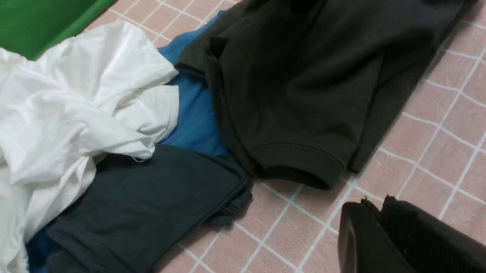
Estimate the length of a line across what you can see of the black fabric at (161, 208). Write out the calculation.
Actual size ≈ 16.1 cm
Endpoints: (67, 208), (241, 208)
Size in the image = 241 − 67 = 174 px
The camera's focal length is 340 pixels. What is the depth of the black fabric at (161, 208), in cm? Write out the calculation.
Depth = focal length × actual size ÷ size in the image = 340 × 16.1 ÷ 174 = 31.5 cm
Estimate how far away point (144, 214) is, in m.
0.317
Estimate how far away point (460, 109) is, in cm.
35.0
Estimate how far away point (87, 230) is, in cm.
30.8
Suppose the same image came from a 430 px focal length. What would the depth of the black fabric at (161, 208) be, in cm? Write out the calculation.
Depth = focal length × actual size ÷ size in the image = 430 × 16.1 ÷ 174 = 39.8 cm
